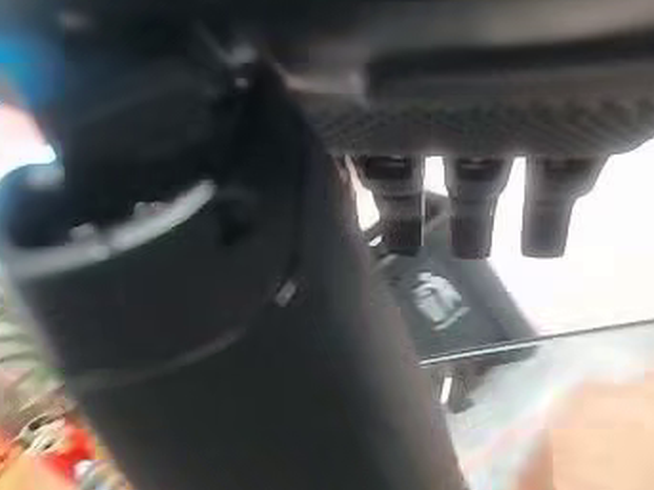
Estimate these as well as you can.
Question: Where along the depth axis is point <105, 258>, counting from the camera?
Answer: It's 5.1 cm away.

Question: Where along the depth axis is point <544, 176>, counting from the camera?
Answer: It's 12.6 cm away.

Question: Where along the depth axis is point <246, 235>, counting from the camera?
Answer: It's 5.3 cm away.

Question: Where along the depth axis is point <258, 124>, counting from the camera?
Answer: It's 5.7 cm away.

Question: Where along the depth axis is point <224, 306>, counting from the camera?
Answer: It's 5.2 cm away.

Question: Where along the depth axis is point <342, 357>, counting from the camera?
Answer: It's 5.9 cm away.

